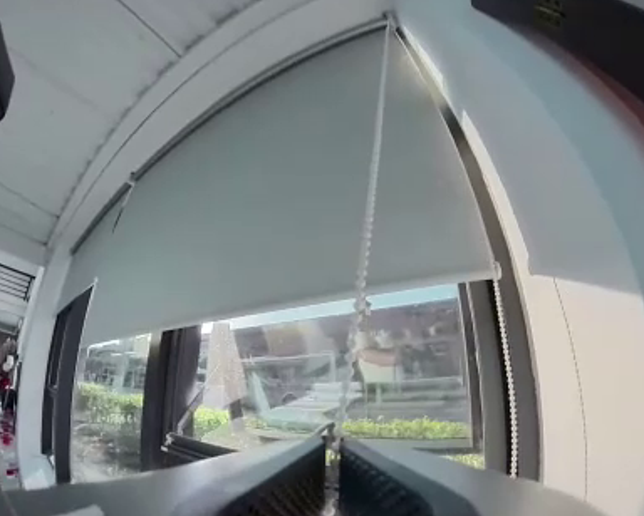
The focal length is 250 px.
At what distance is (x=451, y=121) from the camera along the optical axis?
504 mm

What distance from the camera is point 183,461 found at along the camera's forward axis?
1.574 ft

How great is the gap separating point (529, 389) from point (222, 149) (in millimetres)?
1067

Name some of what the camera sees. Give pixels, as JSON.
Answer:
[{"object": "pale grey roller blind", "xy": [294, 196]}]

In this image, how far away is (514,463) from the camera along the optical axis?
21.4 cm

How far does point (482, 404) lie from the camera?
0.285 meters

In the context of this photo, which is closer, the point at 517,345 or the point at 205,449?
the point at 517,345

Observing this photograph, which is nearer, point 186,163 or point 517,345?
point 517,345

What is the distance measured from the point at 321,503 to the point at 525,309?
36.1cm

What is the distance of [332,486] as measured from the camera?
0.258 feet

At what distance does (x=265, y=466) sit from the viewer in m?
0.065

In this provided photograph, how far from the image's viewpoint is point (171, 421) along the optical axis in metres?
0.566

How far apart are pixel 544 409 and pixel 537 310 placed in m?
0.129

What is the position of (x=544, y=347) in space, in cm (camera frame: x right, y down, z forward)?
(27.0, 9.5, 23.0)

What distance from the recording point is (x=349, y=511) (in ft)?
0.219

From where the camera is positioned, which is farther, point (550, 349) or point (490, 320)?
point (490, 320)

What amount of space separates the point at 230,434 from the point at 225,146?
92.2 centimetres

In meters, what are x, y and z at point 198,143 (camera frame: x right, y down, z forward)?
(-0.548, -0.533, 1.083)
